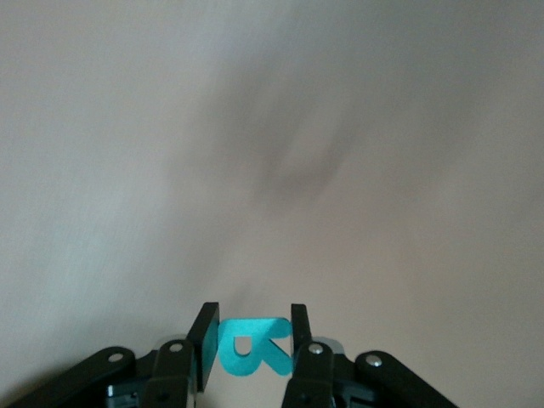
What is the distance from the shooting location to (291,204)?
0.24 metres

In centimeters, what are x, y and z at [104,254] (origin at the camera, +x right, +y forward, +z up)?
(-11.6, 22.4, -3.2)

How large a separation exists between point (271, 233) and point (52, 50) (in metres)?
0.17

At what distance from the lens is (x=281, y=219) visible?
24.4 centimetres

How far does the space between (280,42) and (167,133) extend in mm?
92

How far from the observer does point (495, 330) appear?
12.77 inches

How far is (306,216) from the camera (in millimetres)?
247

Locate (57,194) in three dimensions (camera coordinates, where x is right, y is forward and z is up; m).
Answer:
(-0.137, 0.206, 0.009)

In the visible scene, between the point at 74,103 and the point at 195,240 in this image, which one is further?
the point at 195,240

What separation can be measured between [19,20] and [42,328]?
0.640 feet

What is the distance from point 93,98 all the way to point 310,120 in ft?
0.45

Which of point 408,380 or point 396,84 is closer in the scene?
point 408,380

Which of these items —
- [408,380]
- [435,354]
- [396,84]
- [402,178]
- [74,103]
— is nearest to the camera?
[408,380]

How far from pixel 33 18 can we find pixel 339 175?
206mm

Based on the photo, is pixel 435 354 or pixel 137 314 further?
pixel 435 354

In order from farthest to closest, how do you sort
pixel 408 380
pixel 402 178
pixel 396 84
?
1. pixel 402 178
2. pixel 396 84
3. pixel 408 380

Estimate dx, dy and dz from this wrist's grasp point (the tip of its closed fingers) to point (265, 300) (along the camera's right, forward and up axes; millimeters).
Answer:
(3, 97, -11)

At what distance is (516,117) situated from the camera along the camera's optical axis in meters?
0.26

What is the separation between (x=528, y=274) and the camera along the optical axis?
1.020ft

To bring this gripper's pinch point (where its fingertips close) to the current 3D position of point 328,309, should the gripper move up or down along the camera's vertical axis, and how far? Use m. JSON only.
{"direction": "down", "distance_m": 0.024}

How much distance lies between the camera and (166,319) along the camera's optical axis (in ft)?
0.81

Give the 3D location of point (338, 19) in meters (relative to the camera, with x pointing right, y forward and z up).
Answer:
(0.041, 0.212, 0.121)

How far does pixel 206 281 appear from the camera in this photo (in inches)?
9.69

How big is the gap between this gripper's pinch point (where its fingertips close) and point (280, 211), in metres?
0.10

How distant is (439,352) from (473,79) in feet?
0.81

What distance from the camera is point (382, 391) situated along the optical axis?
0.10m

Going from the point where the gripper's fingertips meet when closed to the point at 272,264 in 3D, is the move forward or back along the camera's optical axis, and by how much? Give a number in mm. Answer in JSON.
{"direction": "forward", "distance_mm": 89}
